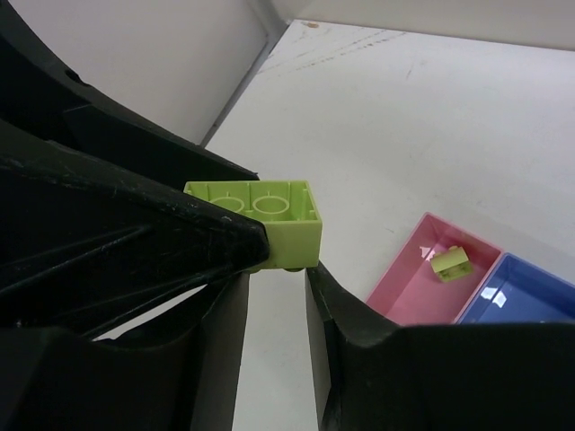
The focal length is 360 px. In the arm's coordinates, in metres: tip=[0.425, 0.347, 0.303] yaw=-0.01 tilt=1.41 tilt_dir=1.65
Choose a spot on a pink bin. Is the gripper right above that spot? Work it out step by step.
Pink bin: at (410, 295)
Where the gripper would land: (276, 263)
Gap right in the image ≈ 0.005 m
Gap up in the image ≈ 0.056 m, after correcting for the viewing angle (in raw pixels, the point is below the landing spot)
Image right, in the arm's axes = (cos(yaw), sin(yaw)) = (cos(-0.01), sin(-0.01)) = (1.000, -0.010)
Image up, in the arm's axes = (-sin(yaw), cos(yaw)) = (0.010, 1.000)
Move = gap right × image right + gap up × image up = 0.005 × (1.000, -0.010) + 0.056 × (0.010, 1.000) = (0.006, 0.056) m
New position = tip + move = (0.425, 0.347) + (0.006, 0.056) = (0.431, 0.403) m
Distance to move = √(0.006² + 0.056²) = 0.056 m
Lined up (within 0.02 m)? 0.056 ≥ 0.02, so no
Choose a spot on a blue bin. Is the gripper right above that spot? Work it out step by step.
Blue bin: at (519, 292)
Where the gripper would land: (276, 263)
Gap right in the image ≈ 0.104 m
Gap up in the image ≈ 0.043 m, after correcting for the viewing angle (in raw pixels, the point is below the landing spot)
Image right, in the arm's axes = (cos(yaw), sin(yaw)) = (cos(-0.01), sin(-0.01)) = (1.000, -0.010)
Image up, in the arm's axes = (-sin(yaw), cos(yaw)) = (0.010, 1.000)
Move = gap right × image right + gap up × image up = 0.104 × (1.000, -0.010) + 0.043 × (0.010, 1.000) = (0.104, 0.042) m
New position = tip + move = (0.425, 0.347) + (0.104, 0.042) = (0.529, 0.389) m
Distance to move = √(0.104² + 0.042²) = 0.112 m
Lined up (within 0.02 m)? 0.112 ≥ 0.02, so no
